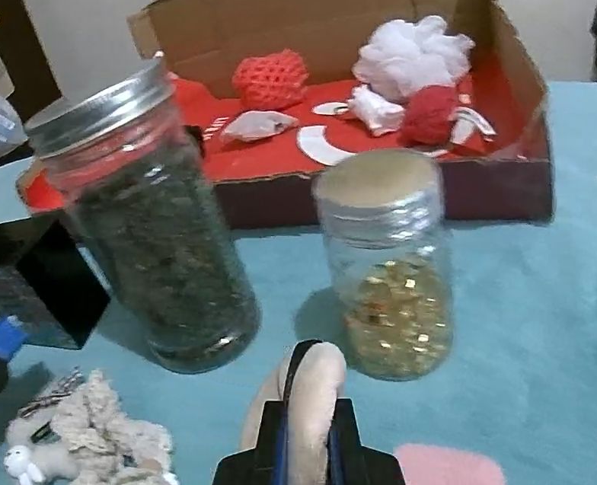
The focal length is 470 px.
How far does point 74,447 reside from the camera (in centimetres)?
15.3

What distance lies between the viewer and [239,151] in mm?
370

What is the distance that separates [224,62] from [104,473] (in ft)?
1.425

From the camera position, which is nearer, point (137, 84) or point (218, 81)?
point (137, 84)

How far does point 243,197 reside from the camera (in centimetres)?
25.5

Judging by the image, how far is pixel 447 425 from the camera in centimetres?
15.0

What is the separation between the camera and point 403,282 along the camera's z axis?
5.79 inches

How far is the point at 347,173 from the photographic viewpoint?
0.151 m

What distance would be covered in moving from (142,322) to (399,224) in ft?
0.383

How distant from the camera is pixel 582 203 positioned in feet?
0.749

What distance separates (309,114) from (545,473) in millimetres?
342

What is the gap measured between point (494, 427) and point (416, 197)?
8.4 cm

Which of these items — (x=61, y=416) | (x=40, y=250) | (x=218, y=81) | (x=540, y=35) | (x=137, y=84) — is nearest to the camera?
(x=137, y=84)

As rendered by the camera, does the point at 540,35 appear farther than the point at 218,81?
Yes

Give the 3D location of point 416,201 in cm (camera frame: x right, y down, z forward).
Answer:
(3.4, -1.2, 13.3)

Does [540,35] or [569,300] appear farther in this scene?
[540,35]

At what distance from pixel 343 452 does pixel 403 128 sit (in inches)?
10.24

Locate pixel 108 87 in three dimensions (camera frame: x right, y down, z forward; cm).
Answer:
(-6.0, -5.1, 13.6)

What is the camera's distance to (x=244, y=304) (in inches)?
7.98

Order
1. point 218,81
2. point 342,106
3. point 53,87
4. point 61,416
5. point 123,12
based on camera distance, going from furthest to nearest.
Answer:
point 53,87 > point 123,12 > point 218,81 > point 342,106 > point 61,416

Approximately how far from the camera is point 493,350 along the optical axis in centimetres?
17.0

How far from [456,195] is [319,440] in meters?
0.157

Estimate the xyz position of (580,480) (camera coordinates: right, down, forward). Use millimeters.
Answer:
(92, 74, 117)
